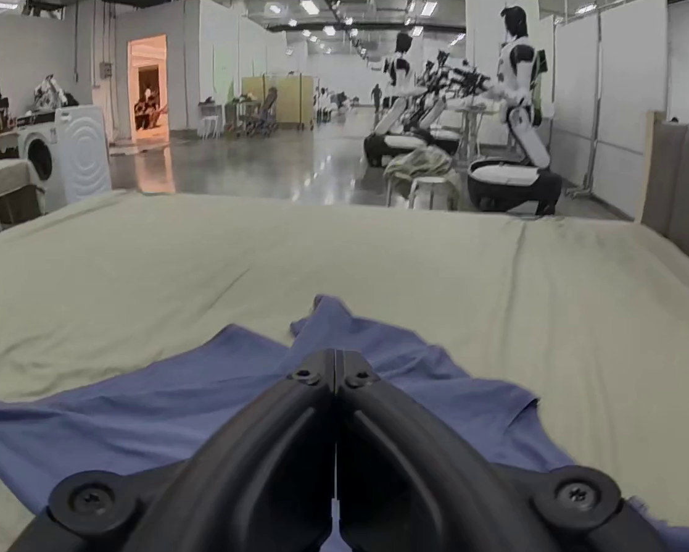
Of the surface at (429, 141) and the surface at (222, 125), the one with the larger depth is the surface at (222, 125).
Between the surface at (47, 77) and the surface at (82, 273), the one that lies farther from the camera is the surface at (47, 77).
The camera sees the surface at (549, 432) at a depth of 0.32 m.
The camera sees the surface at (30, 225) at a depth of 0.79 m.
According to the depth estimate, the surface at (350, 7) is 6.82 m from the camera.
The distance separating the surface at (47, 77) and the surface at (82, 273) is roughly 2.59 m.
